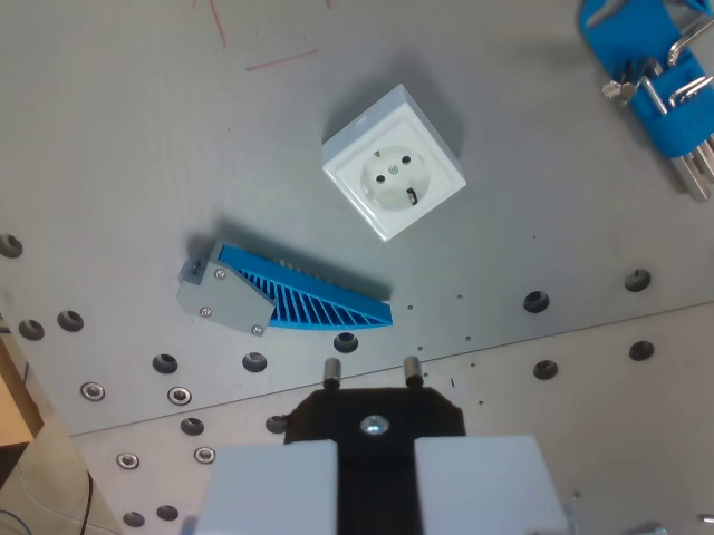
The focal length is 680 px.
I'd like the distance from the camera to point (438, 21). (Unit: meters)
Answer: 0.394 meters
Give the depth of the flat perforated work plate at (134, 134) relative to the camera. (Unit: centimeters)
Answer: 41.9 centimeters
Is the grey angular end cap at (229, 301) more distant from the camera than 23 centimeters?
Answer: Yes
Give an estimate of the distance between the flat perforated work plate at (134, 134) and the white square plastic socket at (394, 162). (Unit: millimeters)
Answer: 162 millimeters
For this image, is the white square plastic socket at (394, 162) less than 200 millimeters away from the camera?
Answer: No
